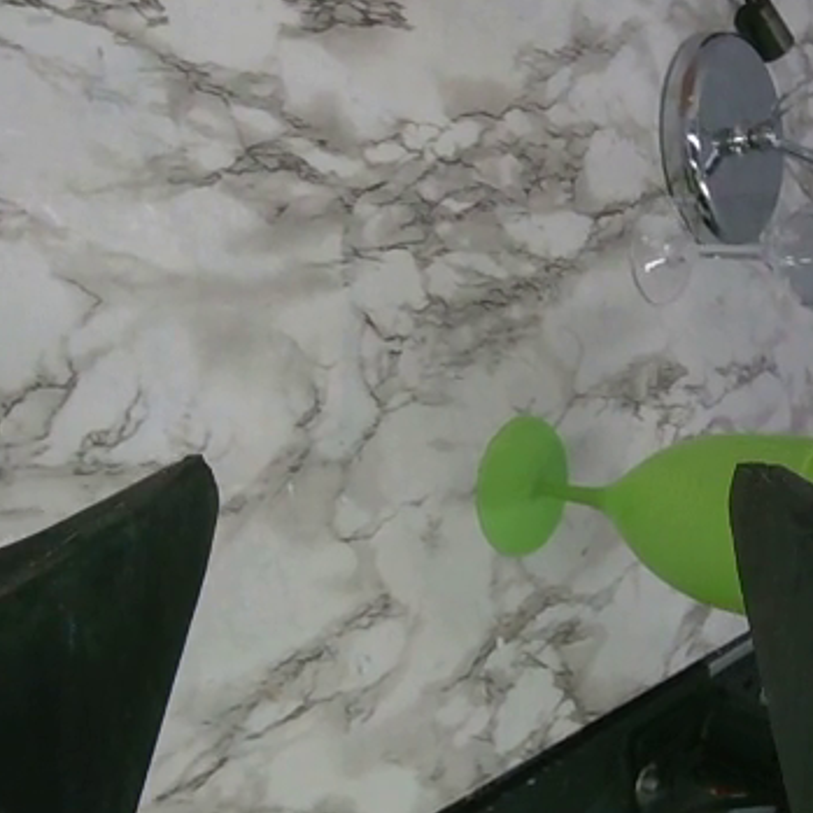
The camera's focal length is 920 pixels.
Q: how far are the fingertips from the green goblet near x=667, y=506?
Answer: 26.3cm
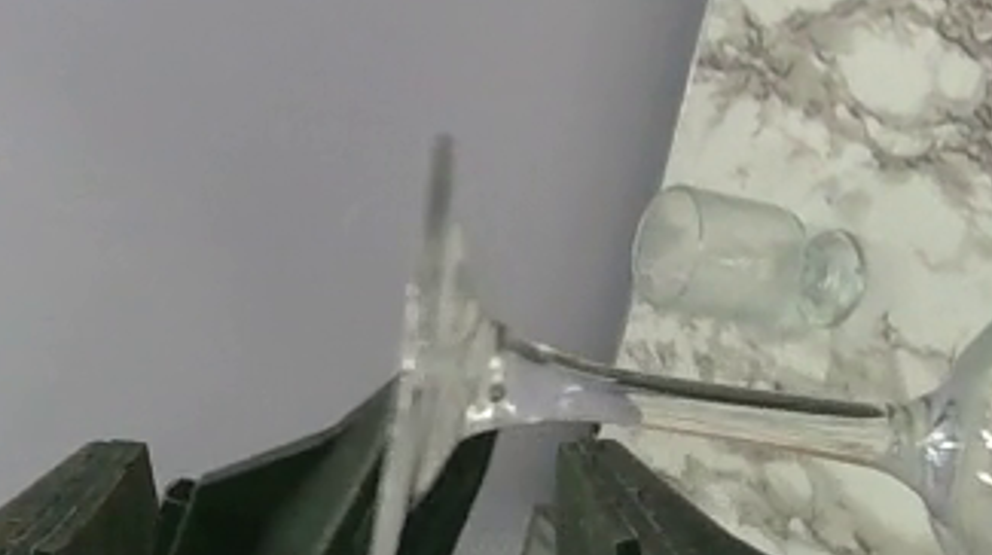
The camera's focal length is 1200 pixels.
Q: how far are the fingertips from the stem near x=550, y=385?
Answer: 3.8cm
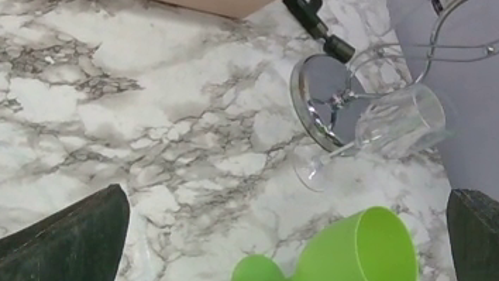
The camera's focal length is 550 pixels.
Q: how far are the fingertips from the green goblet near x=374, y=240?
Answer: 36.1cm
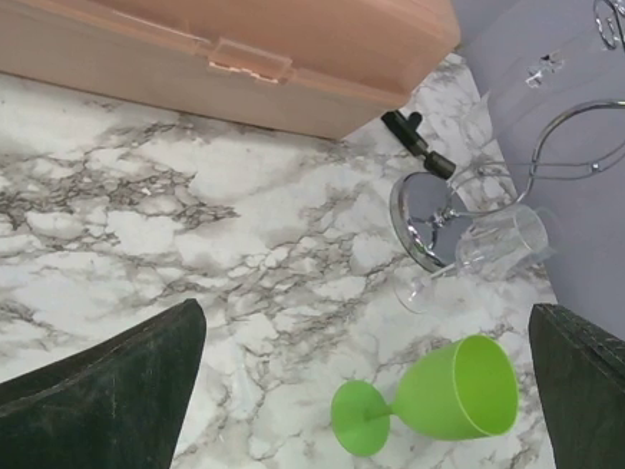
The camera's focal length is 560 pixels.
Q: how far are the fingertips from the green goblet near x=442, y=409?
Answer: 31.6cm
